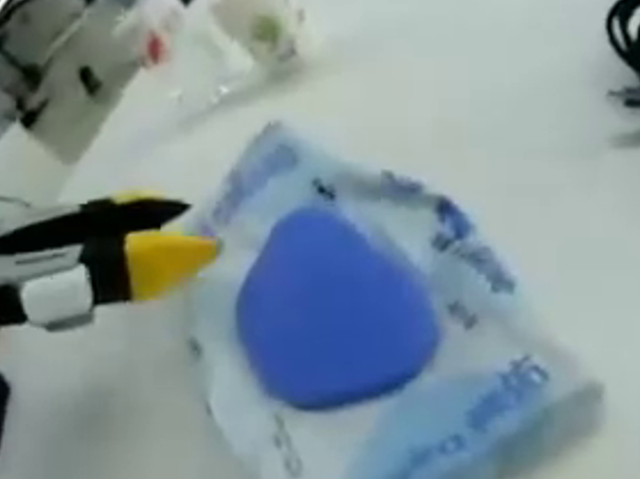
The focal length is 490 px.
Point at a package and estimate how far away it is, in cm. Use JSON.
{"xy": [356, 475], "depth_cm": 15.4}
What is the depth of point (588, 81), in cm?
19.5
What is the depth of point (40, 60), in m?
3.97
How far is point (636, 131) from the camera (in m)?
0.17
